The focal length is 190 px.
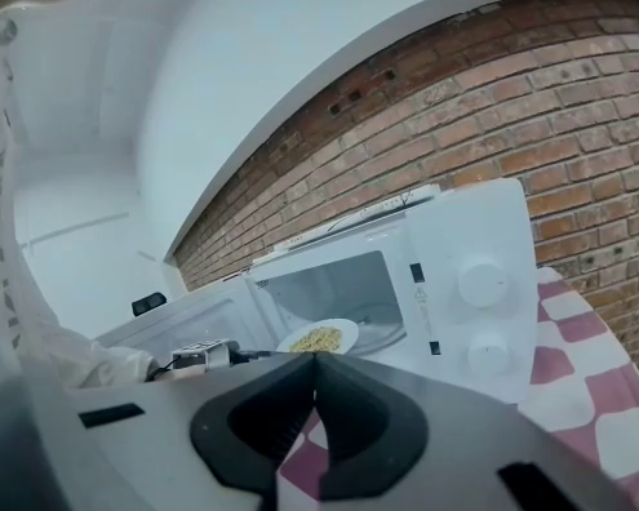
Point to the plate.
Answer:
(319, 340)

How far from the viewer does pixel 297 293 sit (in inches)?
20.21

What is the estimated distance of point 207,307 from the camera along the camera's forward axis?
329 millimetres

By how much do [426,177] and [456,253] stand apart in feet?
1.369

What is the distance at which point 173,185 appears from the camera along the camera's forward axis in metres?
1.103

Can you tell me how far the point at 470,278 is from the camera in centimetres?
12.8

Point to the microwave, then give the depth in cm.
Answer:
(461, 279), 13.2 cm

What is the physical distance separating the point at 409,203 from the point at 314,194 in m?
0.531

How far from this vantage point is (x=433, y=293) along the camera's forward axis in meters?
0.170

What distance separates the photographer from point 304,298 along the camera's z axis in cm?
52.7

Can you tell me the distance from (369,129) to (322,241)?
45.1 cm

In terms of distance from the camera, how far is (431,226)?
0.153 m

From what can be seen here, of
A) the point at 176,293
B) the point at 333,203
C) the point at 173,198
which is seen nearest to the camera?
the point at 333,203

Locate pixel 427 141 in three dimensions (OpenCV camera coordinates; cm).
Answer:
(28.3, -30.0, 43.2)

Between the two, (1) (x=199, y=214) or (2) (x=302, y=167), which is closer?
(2) (x=302, y=167)

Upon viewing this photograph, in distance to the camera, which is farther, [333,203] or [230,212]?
[230,212]

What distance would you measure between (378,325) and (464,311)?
0.808 ft

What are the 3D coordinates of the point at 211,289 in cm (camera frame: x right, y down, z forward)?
(-20.6, 6.5, 34.1)

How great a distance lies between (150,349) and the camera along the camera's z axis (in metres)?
0.244
